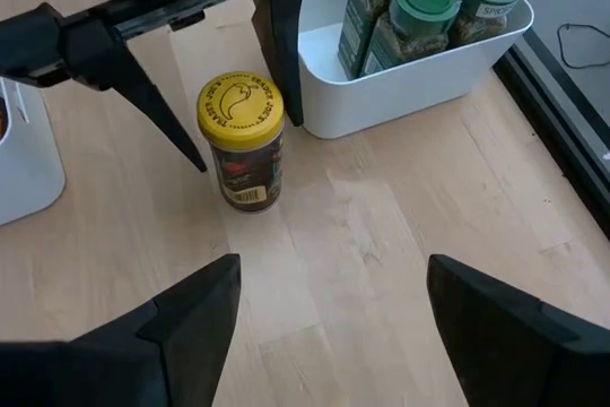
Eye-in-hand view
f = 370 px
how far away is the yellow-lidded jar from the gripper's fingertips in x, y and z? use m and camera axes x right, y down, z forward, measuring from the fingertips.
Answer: (-0.042, -0.068, 0.089)
